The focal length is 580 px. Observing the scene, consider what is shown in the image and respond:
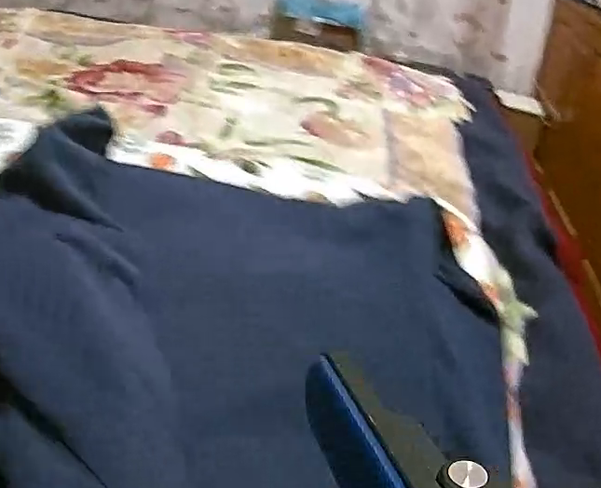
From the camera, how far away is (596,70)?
1605mm

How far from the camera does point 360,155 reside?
104.6 centimetres

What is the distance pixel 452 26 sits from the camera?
1.936 m

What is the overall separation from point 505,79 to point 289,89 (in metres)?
1.199

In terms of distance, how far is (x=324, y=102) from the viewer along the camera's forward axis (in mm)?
1187

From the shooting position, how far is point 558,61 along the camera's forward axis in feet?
6.094

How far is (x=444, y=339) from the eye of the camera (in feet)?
1.013

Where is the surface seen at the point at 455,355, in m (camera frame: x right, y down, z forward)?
(0.085, 0.058, 0.303)

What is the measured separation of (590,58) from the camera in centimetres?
164.7

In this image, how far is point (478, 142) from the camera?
46.89 inches

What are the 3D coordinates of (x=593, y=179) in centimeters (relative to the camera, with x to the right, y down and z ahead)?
(89.3, -17.1, 159.7)

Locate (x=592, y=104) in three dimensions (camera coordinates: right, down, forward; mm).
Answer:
(934, -395, 1631)

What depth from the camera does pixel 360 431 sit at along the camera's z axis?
9.4 cm
